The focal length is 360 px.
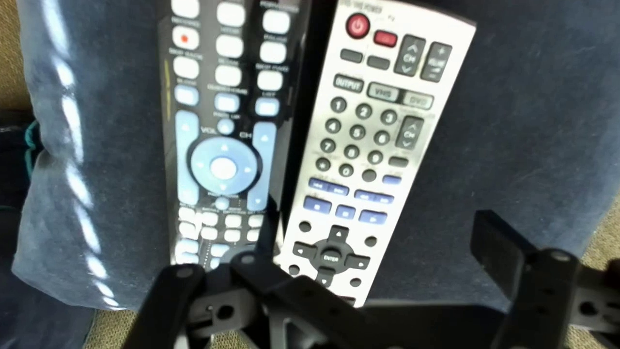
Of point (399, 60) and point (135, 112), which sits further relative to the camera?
point (135, 112)

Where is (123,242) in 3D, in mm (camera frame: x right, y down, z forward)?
(-102, 35, 191)

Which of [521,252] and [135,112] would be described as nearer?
[521,252]

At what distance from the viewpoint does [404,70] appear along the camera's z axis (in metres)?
0.13

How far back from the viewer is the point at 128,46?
0.471ft

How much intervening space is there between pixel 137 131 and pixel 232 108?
0.198 ft

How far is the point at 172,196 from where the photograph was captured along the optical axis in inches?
5.72

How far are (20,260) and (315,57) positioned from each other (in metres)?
0.24

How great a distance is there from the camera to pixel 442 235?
20.0 cm

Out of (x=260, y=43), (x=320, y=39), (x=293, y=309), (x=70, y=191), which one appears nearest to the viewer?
(x=293, y=309)

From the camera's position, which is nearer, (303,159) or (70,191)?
(303,159)

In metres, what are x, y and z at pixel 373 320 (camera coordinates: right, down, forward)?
(0.014, 0.032, 0.079)

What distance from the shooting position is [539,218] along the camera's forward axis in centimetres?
19.8

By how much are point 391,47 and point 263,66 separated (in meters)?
0.05

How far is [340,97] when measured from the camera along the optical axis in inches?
5.49

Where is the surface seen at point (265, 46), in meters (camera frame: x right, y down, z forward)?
(-0.015, -0.042, 0.115)

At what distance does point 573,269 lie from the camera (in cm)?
10.8

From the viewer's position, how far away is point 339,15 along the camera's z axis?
12.5cm

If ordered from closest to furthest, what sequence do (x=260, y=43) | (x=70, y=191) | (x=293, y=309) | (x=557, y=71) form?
(x=293, y=309), (x=260, y=43), (x=557, y=71), (x=70, y=191)

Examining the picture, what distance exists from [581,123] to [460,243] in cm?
8.5

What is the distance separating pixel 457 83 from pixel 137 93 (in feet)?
0.45

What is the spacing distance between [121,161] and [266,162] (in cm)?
7.6

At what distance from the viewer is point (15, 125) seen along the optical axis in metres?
0.36
